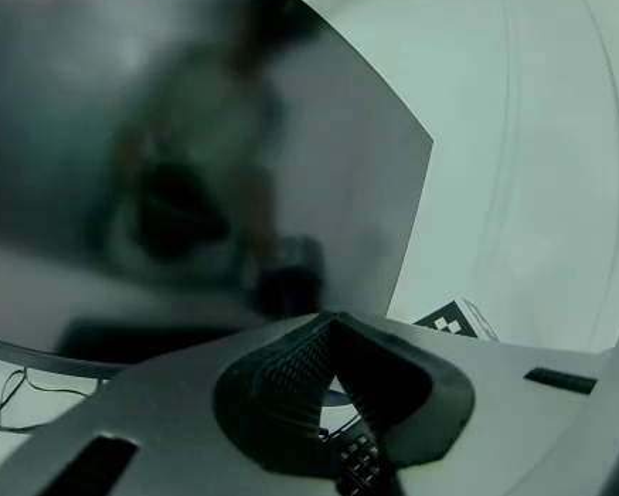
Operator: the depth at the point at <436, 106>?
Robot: Around 21.6 in.
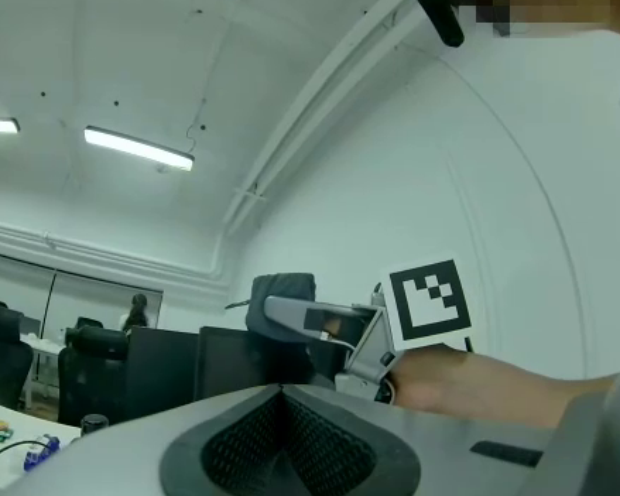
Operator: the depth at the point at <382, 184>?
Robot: Around 51.2 in.
